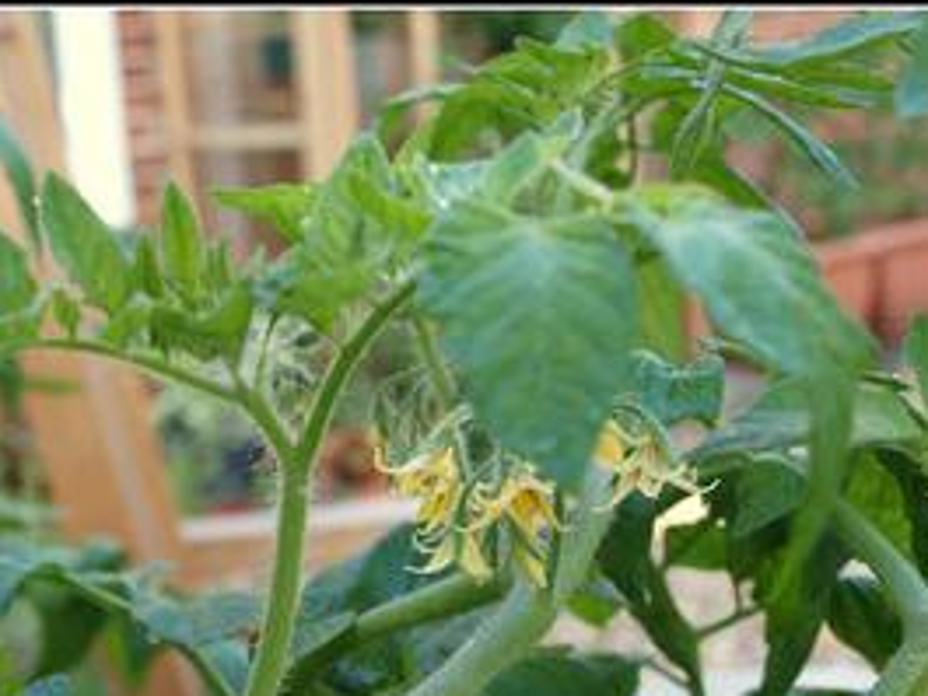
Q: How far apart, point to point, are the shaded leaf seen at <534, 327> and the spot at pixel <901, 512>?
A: ~39.9 cm
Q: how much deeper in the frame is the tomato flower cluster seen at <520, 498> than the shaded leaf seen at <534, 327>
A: ~17.0 cm
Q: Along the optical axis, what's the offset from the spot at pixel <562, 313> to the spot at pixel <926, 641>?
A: ~20.2 cm
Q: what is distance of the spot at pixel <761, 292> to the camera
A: ~80.4 cm
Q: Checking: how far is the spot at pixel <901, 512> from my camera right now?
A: ~116.5 cm
